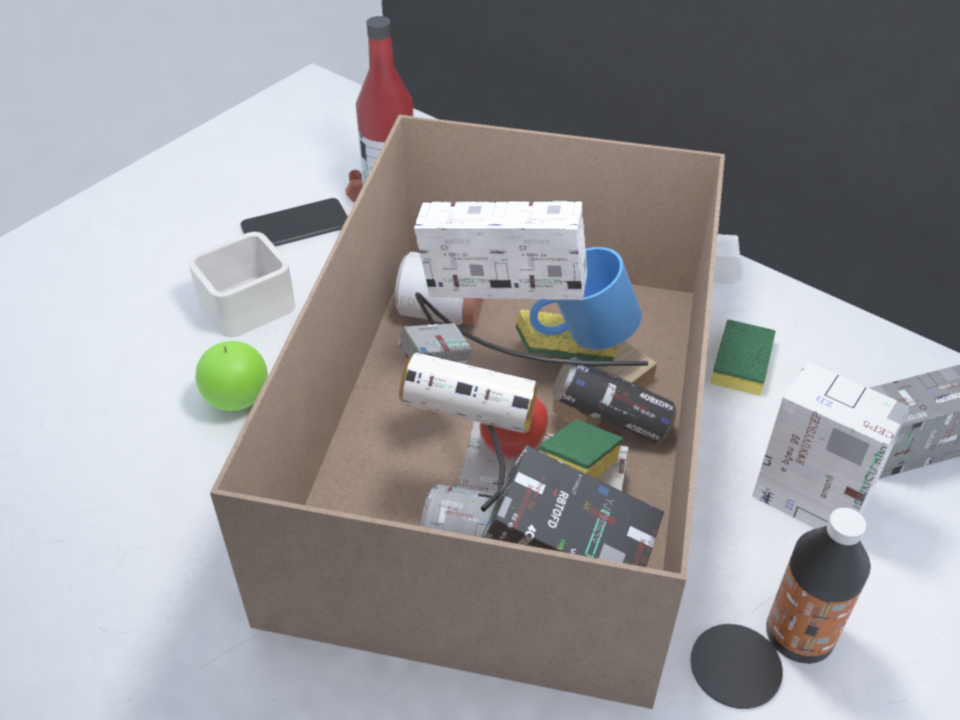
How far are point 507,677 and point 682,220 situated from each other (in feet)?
2.02

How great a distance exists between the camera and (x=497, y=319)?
1.34m

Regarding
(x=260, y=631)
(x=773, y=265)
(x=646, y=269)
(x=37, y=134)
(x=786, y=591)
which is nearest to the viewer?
(x=786, y=591)

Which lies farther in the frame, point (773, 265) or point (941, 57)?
point (773, 265)

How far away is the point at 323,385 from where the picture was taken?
3.712 ft

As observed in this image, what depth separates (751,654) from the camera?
1.01 meters

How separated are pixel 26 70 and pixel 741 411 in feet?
9.11

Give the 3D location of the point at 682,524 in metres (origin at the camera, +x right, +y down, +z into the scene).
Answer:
(0.174, 0.141, 0.889)

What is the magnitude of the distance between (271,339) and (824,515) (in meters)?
0.70

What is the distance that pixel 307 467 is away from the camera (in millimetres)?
1120

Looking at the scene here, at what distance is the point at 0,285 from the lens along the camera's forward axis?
1391 mm

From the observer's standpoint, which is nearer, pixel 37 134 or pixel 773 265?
pixel 773 265

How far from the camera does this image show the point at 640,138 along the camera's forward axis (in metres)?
1.69

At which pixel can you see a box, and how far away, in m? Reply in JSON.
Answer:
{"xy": [503, 249], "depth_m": 1.100}

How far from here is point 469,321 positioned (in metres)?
1.30

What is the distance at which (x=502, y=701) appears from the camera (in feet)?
3.20

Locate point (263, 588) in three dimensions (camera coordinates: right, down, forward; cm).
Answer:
(-20.3, 21.4, 96.8)

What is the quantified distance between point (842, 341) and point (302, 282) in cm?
71.1
